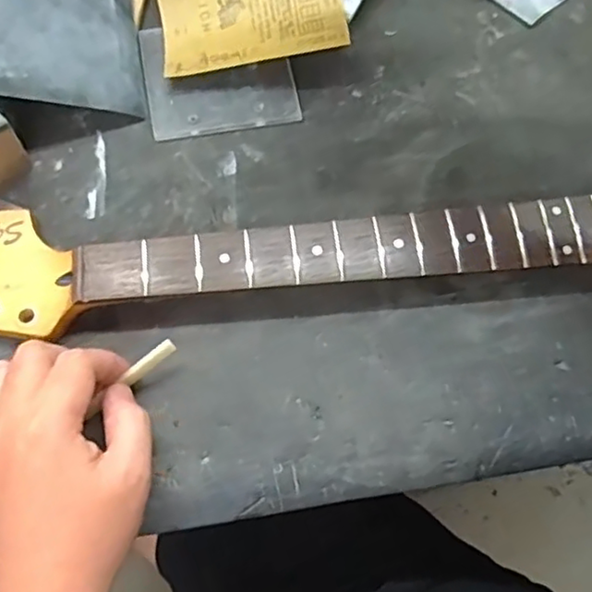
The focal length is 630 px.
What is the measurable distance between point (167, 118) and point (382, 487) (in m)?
0.306

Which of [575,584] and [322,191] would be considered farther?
[575,584]

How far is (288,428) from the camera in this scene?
39.9 cm

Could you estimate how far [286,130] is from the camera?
0.484 meters

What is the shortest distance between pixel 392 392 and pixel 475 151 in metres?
0.197

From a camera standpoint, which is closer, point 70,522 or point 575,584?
point 70,522

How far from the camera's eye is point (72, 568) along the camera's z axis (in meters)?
0.310

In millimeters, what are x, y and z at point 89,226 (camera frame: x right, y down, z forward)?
(-146, -49, 447)

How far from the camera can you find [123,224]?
448 millimetres

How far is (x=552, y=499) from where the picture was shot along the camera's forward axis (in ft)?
3.664

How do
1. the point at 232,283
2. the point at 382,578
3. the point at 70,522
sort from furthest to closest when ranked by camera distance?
the point at 382,578 > the point at 232,283 > the point at 70,522

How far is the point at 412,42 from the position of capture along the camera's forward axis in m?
0.517

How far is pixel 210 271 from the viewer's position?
1.328ft

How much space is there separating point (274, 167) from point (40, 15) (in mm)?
197

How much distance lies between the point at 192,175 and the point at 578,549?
100.5cm

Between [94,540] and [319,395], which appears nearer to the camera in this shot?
[94,540]

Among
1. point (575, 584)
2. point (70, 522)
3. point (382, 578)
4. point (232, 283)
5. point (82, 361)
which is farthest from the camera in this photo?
point (575, 584)

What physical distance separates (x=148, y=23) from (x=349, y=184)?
0.212 metres

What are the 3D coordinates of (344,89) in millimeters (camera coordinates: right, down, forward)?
(38, -161, 499)

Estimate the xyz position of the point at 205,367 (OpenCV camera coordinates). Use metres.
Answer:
(-0.059, 0.046, 0.407)

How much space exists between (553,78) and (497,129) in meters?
0.073

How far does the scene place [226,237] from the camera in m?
0.418

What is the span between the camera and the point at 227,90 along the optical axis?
486mm
